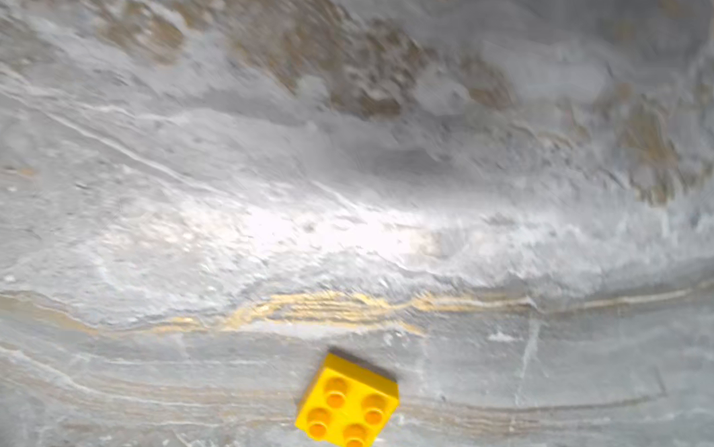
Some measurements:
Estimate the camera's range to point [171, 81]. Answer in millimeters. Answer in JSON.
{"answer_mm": 140}

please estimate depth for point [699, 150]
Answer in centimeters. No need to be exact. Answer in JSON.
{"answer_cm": 15}

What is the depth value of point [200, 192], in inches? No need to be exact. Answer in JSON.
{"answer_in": 6}

